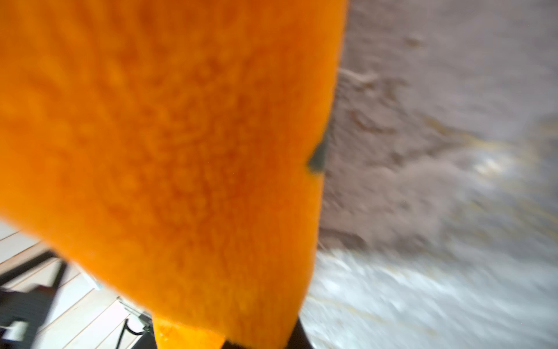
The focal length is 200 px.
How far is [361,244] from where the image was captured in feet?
0.281

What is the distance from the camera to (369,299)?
0.098 m

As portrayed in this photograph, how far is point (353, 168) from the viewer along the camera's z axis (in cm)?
7.3

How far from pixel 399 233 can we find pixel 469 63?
0.054 metres

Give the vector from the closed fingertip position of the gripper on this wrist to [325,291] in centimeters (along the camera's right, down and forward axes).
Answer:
(3.2, 1.3, 1.6)

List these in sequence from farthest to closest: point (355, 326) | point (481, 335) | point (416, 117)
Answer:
point (355, 326)
point (481, 335)
point (416, 117)

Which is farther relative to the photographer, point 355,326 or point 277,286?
point 355,326

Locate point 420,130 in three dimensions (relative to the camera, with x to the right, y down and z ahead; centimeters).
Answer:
(4.5, -1.2, 5.8)

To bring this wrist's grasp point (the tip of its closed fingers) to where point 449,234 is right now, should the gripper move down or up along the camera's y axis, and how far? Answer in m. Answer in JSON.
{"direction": "up", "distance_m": 0.031}

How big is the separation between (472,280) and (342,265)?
46mm

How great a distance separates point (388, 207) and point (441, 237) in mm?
19

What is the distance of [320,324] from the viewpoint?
129 mm

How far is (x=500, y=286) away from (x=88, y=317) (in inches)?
36.01

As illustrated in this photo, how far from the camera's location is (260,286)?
2.65 inches

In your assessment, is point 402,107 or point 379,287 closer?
point 402,107

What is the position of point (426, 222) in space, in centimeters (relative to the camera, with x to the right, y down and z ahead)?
(5.5, 1.6, 6.8)

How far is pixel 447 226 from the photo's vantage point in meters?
0.066

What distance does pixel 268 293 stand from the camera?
0.069 meters

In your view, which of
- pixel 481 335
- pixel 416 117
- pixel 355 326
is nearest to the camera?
pixel 416 117

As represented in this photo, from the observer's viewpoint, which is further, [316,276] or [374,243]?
[316,276]

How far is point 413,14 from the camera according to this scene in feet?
0.158

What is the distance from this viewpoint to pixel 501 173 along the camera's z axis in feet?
0.174

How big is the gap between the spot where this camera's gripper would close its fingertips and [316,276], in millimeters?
30

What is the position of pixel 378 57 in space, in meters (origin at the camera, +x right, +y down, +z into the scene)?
(0.031, -0.030, 0.055)

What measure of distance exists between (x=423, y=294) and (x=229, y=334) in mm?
80

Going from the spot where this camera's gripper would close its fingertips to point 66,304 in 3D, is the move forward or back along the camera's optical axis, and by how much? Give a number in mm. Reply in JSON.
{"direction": "forward", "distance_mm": 476}

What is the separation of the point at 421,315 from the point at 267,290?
74 millimetres
